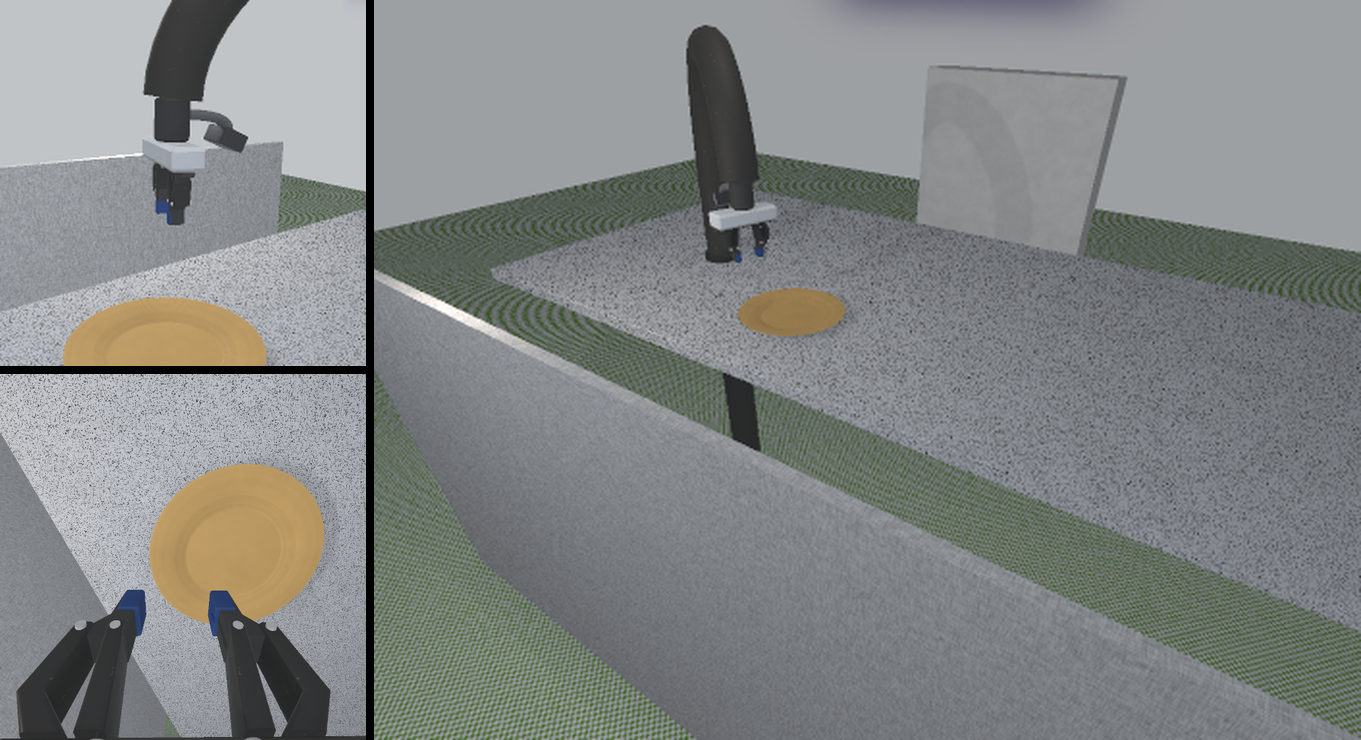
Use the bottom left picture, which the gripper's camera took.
[request] Which is farther out, the plate seen at (237, 541) or the spot at (222, 443)?
[A] the spot at (222, 443) [B] the plate seen at (237, 541)
[reply] [B]
[request] Which is further off, the spot at (322, 415) or the spot at (254, 588)?
[A] the spot at (322, 415) [B] the spot at (254, 588)
[reply] [B]
[request] I want to know how far the spot at (206, 713) is from the camera.
[A] 20.9 cm [B] 42.1 cm [C] 85.0 cm [D] 171.3 cm
[reply] [B]
[request] quick q: the spot at (291, 534) under 20 cm from the cam?
[A] No [B] Yes
[reply] [A]
[request] Can you measure the spot at (206, 713) to the plate seen at (237, 541)?
[A] 43.4 cm [B] 20.2 cm [C] 9.4 cm [D] 4.4 cm
[reply] [A]
